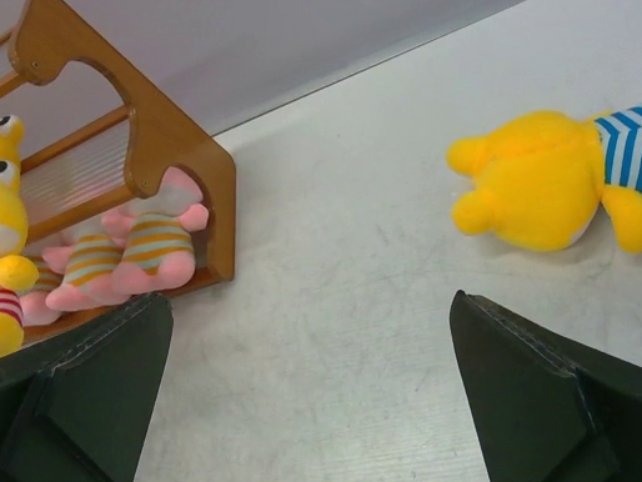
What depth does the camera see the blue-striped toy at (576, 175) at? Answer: Looks like 0.374 metres.
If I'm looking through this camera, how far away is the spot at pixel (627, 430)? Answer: Somewhere near 0.069 metres.
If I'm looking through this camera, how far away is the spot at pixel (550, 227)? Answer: 0.387 metres or so.
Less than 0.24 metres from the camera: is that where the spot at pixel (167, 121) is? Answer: no
